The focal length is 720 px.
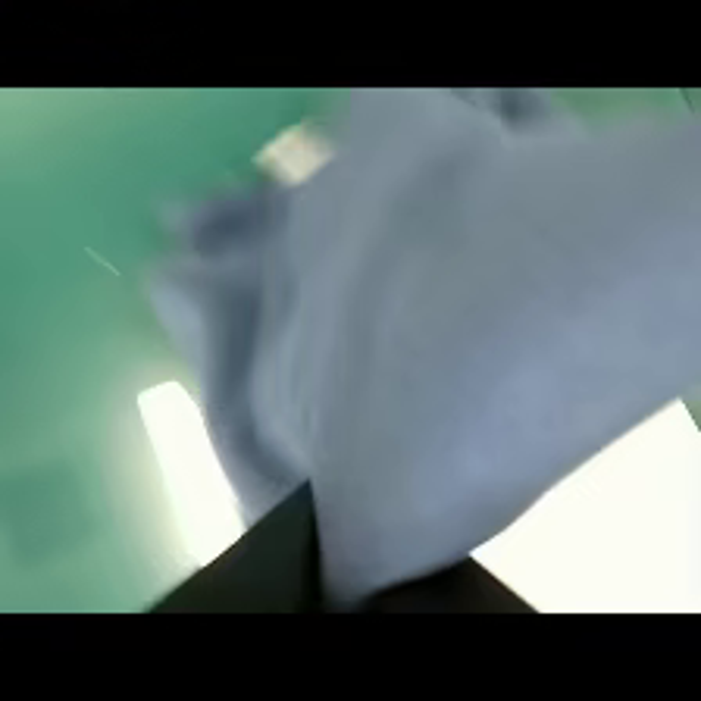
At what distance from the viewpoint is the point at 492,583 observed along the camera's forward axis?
112 mm

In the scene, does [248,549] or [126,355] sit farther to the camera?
[126,355]

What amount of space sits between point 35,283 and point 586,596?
40.1 cm

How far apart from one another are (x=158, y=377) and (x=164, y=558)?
4.83 inches

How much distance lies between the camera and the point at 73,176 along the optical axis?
0.47m

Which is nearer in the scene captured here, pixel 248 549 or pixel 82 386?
pixel 248 549

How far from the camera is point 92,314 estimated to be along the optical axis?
1.553 feet

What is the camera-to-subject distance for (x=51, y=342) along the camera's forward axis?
47.9 cm

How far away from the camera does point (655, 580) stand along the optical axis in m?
0.42

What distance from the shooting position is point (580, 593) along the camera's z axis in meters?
0.43

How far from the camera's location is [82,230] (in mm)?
469

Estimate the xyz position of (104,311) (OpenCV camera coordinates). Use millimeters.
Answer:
(-131, -51, 472)

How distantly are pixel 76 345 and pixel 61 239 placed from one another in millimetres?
70

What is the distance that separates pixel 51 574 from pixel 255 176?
29.9 cm

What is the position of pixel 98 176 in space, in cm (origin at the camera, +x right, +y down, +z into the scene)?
(-13.3, -13.8, 46.4)

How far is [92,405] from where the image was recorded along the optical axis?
48.0cm

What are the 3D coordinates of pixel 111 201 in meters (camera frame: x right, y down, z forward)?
(-0.125, -0.121, 0.464)

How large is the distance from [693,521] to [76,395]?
390 mm

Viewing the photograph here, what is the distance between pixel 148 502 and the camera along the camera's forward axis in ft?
1.57

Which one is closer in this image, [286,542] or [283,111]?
[286,542]

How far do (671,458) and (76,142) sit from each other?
415mm
